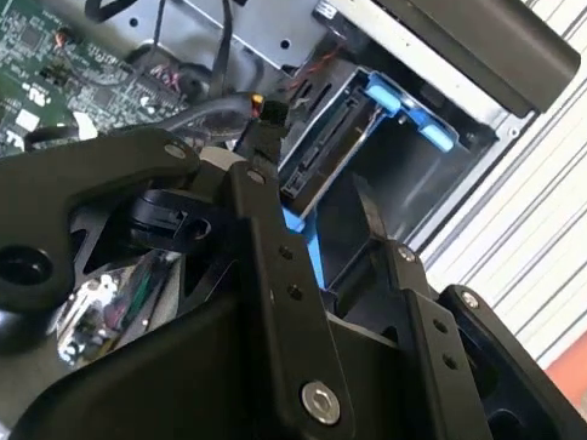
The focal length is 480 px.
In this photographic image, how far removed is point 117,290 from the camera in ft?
0.998

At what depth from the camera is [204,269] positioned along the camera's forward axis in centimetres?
11.0

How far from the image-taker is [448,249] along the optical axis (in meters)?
0.421

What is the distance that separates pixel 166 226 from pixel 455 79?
5.57 inches

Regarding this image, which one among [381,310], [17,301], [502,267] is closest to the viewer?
[17,301]

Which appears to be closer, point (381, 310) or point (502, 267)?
point (381, 310)

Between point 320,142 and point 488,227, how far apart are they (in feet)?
0.832

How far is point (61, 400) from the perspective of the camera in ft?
0.190

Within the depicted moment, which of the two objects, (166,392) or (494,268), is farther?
(494,268)

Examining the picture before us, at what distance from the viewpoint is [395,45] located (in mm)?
187

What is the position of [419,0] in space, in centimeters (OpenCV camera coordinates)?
(4.8, -8.5, 18.0)

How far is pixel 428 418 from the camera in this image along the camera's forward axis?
0.247ft

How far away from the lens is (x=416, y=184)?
0.260 m

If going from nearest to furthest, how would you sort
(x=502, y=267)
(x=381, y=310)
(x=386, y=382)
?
(x=386, y=382) → (x=381, y=310) → (x=502, y=267)

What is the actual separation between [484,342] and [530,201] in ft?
1.123

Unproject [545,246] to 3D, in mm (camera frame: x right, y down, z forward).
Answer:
(223, 23, 426)

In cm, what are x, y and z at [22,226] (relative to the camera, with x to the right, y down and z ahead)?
(-4.0, 0.1, 7.0)

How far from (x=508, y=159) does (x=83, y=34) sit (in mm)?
337

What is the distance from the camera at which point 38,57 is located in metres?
0.317

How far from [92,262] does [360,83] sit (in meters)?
0.149

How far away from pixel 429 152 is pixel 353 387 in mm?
206

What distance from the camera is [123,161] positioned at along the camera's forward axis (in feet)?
0.315

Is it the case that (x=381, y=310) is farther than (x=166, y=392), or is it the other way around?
(x=381, y=310)
